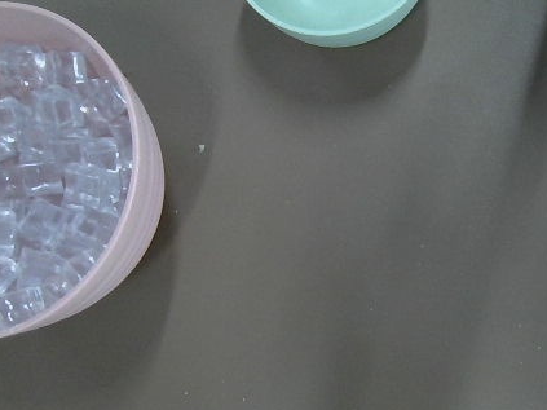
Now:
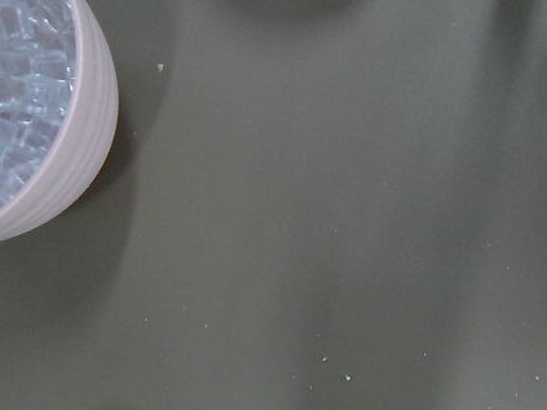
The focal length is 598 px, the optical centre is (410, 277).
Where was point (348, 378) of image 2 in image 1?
out of view
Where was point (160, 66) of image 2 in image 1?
[201, 147]
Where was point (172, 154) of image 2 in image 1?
[213, 232]
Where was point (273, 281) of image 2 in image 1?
[310, 357]
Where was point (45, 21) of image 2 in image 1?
[95, 109]
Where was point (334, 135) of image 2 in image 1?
[370, 216]
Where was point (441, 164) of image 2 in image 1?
[473, 246]
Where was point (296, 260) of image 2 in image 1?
[333, 337]
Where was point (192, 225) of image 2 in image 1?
[231, 301]
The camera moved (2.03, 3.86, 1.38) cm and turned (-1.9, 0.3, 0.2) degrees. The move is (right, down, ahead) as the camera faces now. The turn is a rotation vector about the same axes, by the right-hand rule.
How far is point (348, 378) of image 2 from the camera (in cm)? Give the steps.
Same point in image 1: out of view, so can't triangulate
Depth by eye ~ 38.2 cm
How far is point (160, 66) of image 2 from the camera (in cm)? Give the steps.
Same point in image 1: (201, 147)
Lens distortion: small
With the camera's turn undone = (201, 147) rotated by (1.9, -0.3, -0.2) degrees = (195, 127)
Parallax in y = 127 - 66 = 61 px
Pixels from centre = 127 - 277 = -150 px
Depth = (focal length * move down - pixels from centre * move ahead) / parallax = (598 * 3.86 - (-150) * 1.38) / 61 = (2308.28 - (-207)) / 61 = 2515.28 / 61 = 41.2 cm
